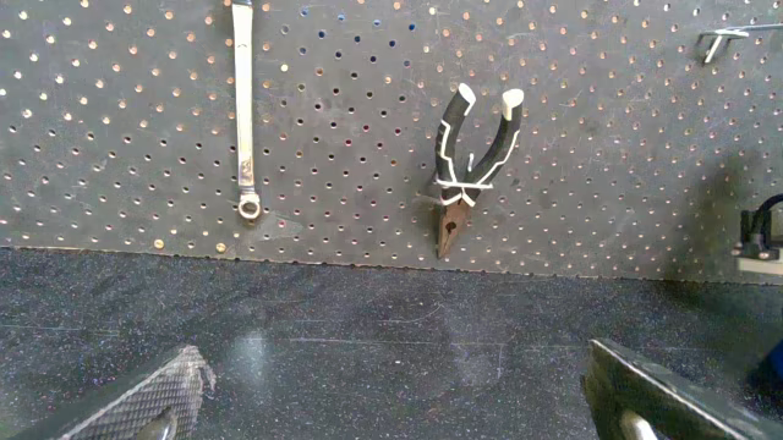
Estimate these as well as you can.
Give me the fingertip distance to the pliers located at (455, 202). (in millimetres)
247

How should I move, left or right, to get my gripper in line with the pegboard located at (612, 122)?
right

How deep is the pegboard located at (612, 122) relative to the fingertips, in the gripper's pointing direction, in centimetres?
27.6

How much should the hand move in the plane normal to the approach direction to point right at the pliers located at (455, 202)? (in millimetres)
45 to the right, then 59 down

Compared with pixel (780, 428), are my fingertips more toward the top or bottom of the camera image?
top

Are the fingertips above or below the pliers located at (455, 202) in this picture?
below

